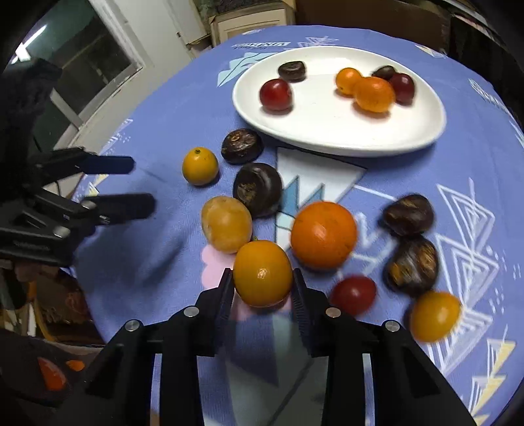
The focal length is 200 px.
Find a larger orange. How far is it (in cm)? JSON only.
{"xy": [324, 228], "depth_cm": 11.2}
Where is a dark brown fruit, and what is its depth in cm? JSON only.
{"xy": [242, 145], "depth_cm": 18.0}
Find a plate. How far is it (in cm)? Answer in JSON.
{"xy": [323, 122], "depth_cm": 18.5}
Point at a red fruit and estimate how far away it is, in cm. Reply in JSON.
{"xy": [275, 93], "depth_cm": 17.9}
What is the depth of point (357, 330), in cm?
6.3
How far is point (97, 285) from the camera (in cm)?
17.9
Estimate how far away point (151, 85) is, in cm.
92.5
